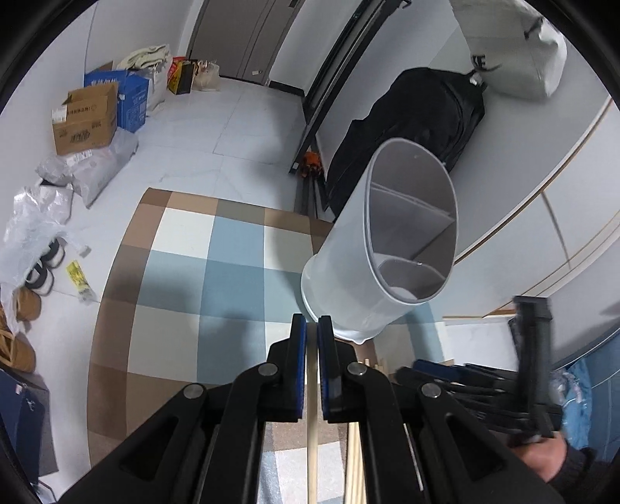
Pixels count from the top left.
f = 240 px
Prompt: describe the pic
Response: A black gripper with blue-edged fingers has a thin wooden stick between its jaws over a checked table with a pale divided holder on it, while a second gripper is at the right and bags and boxes sit on the tiled floor behind.

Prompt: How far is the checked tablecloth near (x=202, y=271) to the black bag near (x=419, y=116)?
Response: ~0.435 metres

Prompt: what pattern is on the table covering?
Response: It has a check pattern in brown, beige, blue and white.

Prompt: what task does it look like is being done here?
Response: It looks like thin wooden sticks are being picked up, probably to go into the divided holder.

